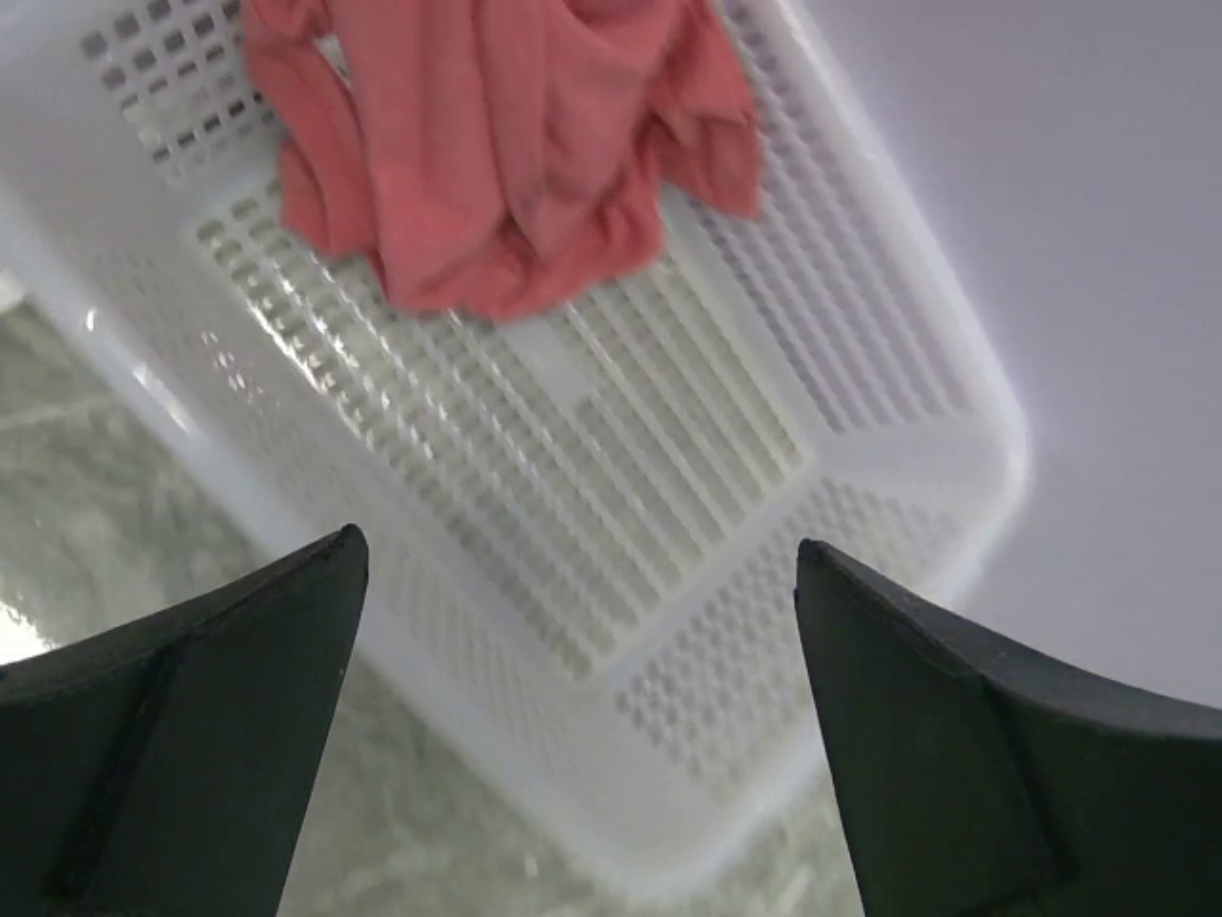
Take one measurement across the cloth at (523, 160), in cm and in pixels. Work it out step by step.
True size: about 18.0 cm
Opposite edges: (279, 160), (758, 160)
Size in the image = 758 - 279 = 479 px
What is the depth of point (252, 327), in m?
0.292
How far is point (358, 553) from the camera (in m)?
0.147
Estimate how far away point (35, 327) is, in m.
0.272
